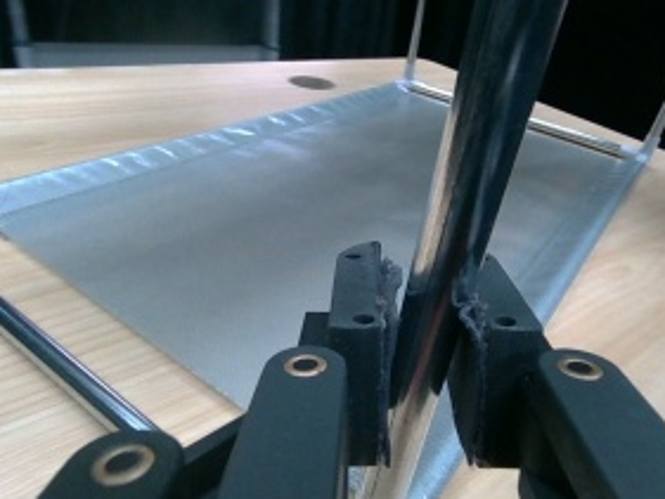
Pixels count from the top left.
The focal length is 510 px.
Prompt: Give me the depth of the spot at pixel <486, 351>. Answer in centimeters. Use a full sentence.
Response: By my estimate, the spot at pixel <486, 351> is 7.4 cm from the camera.

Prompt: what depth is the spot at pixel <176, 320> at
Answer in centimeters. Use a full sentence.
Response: Seen from the camera, the spot at pixel <176, 320> lies at a depth of 21.7 cm.

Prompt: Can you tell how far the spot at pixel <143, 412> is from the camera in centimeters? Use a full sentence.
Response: The image puts the spot at pixel <143, 412> at a depth of 17.6 cm.

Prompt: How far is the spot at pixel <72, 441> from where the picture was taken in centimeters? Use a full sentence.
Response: Measured from the camera, the spot at pixel <72, 441> is 16.4 cm away.

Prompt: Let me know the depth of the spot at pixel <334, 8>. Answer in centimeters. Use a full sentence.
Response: The camera is separated from the spot at pixel <334, 8> by 218.9 cm.

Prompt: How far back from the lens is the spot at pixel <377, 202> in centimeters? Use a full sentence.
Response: The scene depth at the spot at pixel <377, 202> is 33.2 cm.

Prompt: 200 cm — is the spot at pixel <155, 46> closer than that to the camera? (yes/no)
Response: Yes

